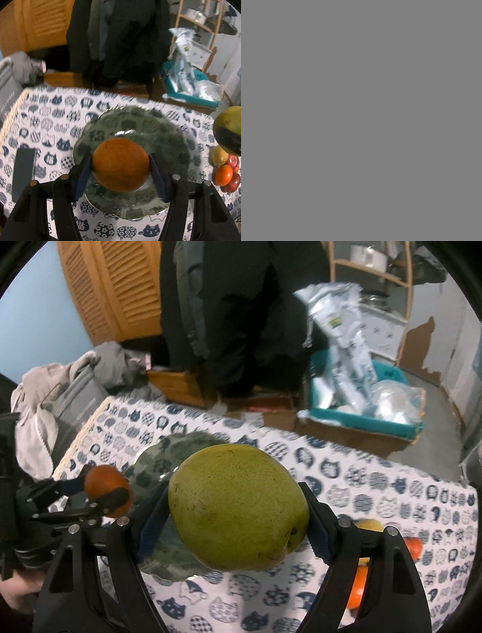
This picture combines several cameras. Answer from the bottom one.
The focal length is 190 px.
Estimate how far from the lens the large yellow-green pear at pixel (x=237, y=515) is. Answer in a sentence.
Answer:
The camera sees the large yellow-green pear at pixel (x=237, y=515) at a depth of 0.065m.
Pick the nearer of the point at (x=275, y=387) and the point at (x=326, y=433). Answer in a sentence.
Answer:
Between the point at (x=275, y=387) and the point at (x=326, y=433), the one that comes first in depth is the point at (x=326, y=433).
Which would the camera see as farther away: the point at (x=79, y=417) or the point at (x=280, y=569)? Answer in a sentence.
Answer:
For the point at (x=79, y=417) versus the point at (x=280, y=569), the deeper object is the point at (x=79, y=417).
